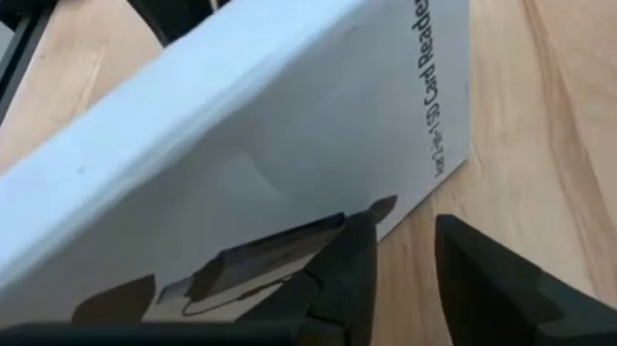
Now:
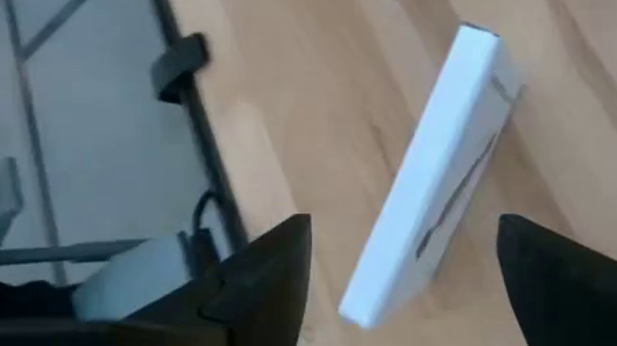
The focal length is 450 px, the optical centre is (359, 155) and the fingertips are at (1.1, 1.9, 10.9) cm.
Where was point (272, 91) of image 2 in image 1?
[136, 51]
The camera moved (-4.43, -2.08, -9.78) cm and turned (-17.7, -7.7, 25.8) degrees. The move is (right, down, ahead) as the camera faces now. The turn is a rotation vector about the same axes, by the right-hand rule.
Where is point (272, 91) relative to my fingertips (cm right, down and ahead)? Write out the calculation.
In image 1: (136, 51)
Lens distortion: small
Without the rotation = (136, 51) rotated by (17.7, 7.7, -25.8) degrees = (136, 9)
Parallax in x = 136 - 272 = -136 px
Pixels from centre = 136 - 359 = -223 px
Depth = (focal length * move right - pixels from centre * move ahead) / parallax = (450 * (-4.43) - (-223) * (-9.78)) / (-136) = (-1993.5 - 2180.94) / (-136) = -4174.44 / (-136) = 30.7 cm
Right of the camera = (x - centre x) * depth / focal length = (272 - 359) * 30.7 / 450 = -5.9 cm
Down from the camera = (y - centre y) * depth / focal length = (91 - 155) * 30.7 / 450 = -4.4 cm
From the fingertips = (right, down, depth) - fingertips = (-5.9, -4.4, 30.7) - (1.1, 1.9, 10.9) = (-7.0, -6.3, 19.8) cm
Would the fingertips close on that exact spot? no
